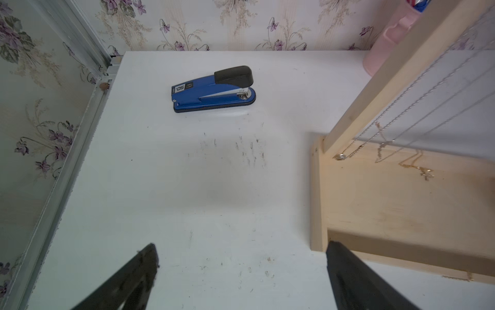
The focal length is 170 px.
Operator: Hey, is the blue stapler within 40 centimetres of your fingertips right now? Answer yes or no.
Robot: Yes.
